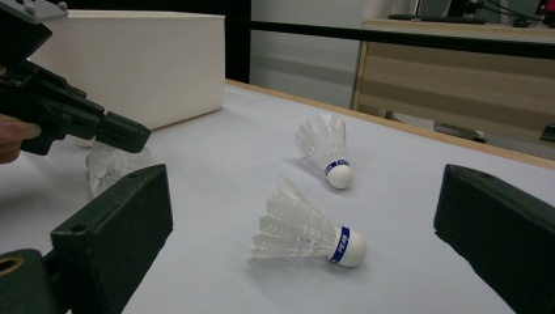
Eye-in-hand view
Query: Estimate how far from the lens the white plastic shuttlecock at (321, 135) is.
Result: about 0.306 meters
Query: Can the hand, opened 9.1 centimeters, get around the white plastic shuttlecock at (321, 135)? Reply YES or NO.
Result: YES
